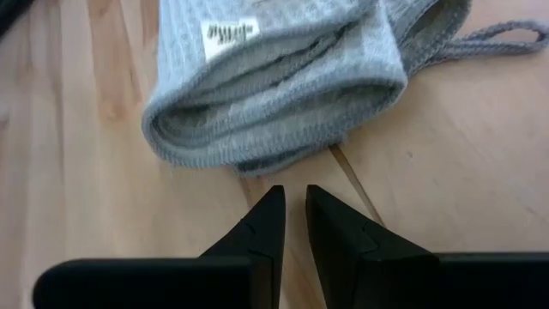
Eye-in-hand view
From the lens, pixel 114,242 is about 0.157 m away.
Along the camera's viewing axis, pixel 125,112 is 0.190 m out.
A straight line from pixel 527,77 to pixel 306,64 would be 0.073 m long.
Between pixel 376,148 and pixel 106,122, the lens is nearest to pixel 376,148.
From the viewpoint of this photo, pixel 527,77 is 0.092 m away.
